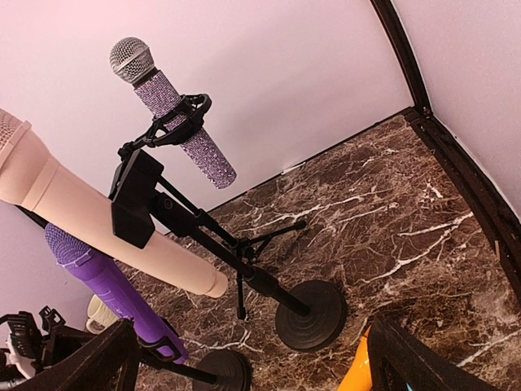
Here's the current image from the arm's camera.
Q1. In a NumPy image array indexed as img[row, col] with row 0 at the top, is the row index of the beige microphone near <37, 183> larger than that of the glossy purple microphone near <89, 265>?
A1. No

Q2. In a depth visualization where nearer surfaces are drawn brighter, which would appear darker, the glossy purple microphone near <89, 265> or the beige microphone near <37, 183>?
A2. The glossy purple microphone

